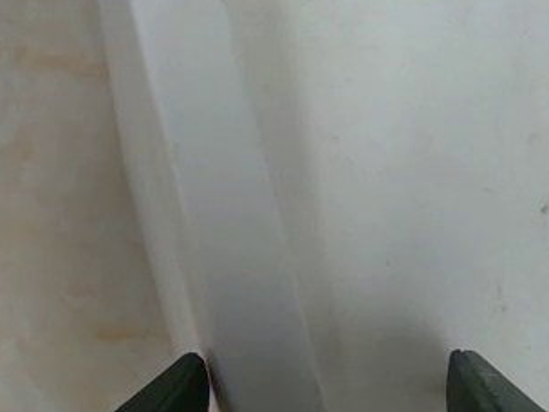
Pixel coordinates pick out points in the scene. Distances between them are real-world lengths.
How far off is pixel x=204, y=152 from pixel x=403, y=293?
0.052 m
Pixel x=91, y=353: less than 0.8 m from camera?
yes
Camera-to-pixel x=71, y=187 range?
0.384 m
Can you tell how far pixel x=159, y=53 is from the camera?
0.123 m
what depth is pixel x=457, y=53 at
0.158 m
Tell me the distance between the camera and pixel x=403, y=293.
0.150 m
How much distance lies between pixel x=159, y=53 and pixel x=531, y=20, point to point?
0.082 m
Which is farther from the spot the photo was taken from, pixel x=531, y=20 or pixel x=204, y=152?
pixel x=531, y=20
